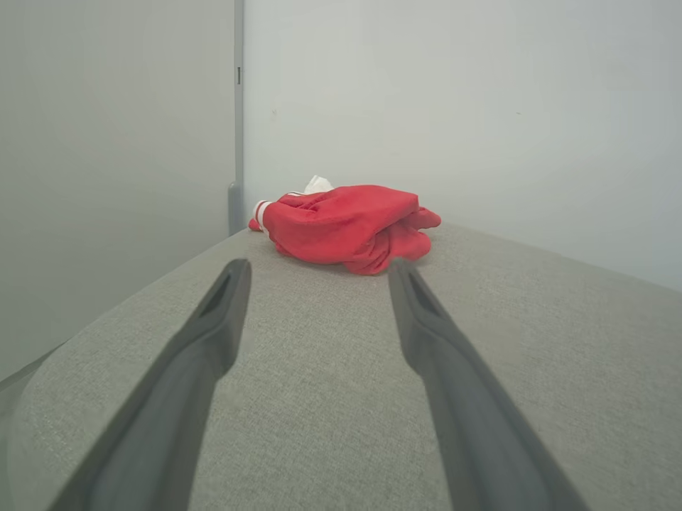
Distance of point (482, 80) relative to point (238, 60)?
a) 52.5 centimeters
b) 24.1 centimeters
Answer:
a
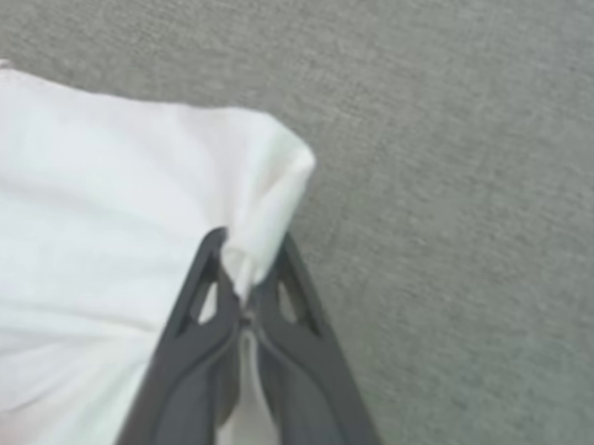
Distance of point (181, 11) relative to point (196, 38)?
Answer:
1.1 centimeters
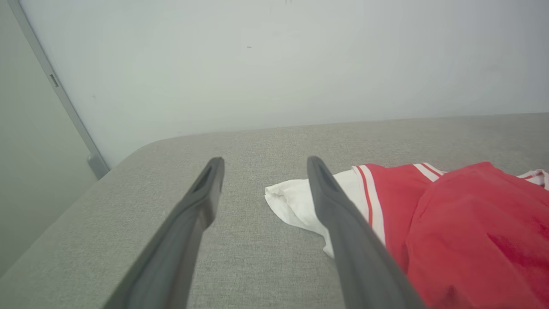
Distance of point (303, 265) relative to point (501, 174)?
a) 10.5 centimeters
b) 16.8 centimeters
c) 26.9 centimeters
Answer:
c
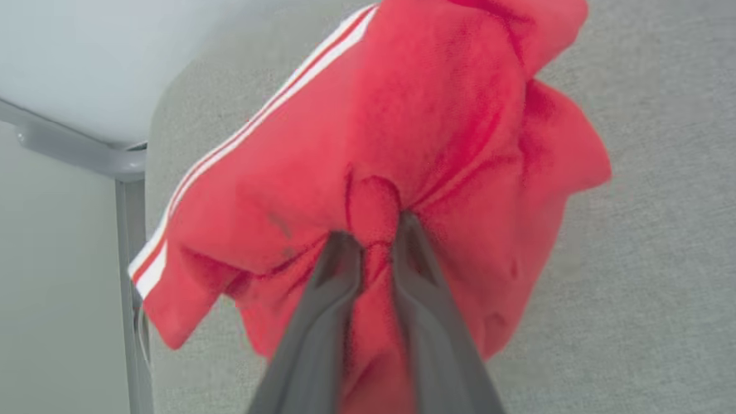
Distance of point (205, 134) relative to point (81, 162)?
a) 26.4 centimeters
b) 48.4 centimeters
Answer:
b
